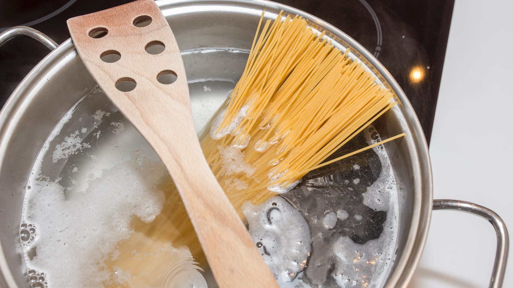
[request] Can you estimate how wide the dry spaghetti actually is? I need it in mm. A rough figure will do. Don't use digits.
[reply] Seventy-seven millimetres
